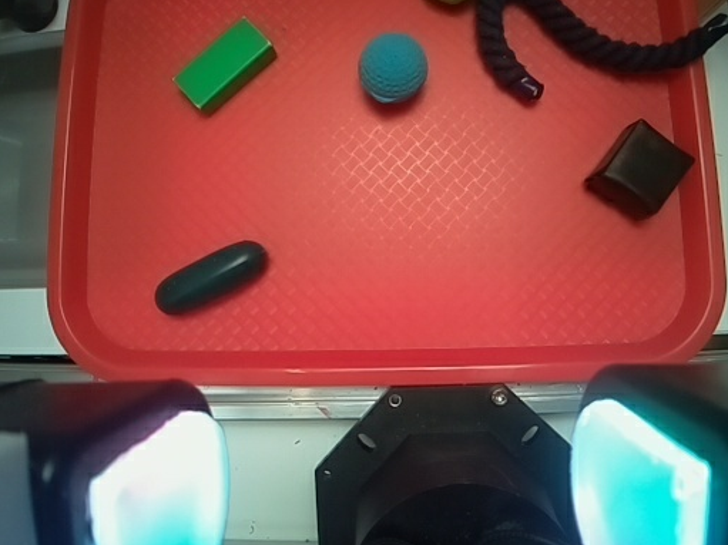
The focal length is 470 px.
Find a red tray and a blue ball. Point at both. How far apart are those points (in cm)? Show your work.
Red tray: at (381, 305), depth ≈ 28.1 cm
Blue ball: at (392, 67), depth ≈ 26.5 cm
Gap in the image plane ≈ 13.7 cm
Depth gap = 28.1 - 26.5 = 1.6 cm
Total distance = √(gap in the image plane² + depth gap²) = √(13.7² + 1.6²) = 13.8 cm
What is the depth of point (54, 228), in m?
0.276
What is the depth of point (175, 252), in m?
0.285
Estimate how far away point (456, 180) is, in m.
0.287
